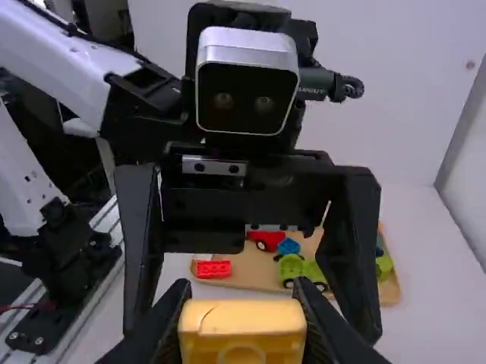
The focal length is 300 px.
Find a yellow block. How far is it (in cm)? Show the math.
Pixel: (222, 331)
Edges: (178, 331), (305, 331)
Size in pixels = 305 - 178 = 127 px
True size ~ 3.0 cm
Depth = focal length * true size / size in pixels = 300 * 3.0 / 127 = 7.1 cm
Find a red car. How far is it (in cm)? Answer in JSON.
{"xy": [267, 240], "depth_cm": 58.9}
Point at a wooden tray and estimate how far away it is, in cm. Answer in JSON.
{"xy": [254, 267], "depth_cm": 57.0}
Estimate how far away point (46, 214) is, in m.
0.380
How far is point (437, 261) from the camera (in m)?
0.579
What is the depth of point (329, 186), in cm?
17.0
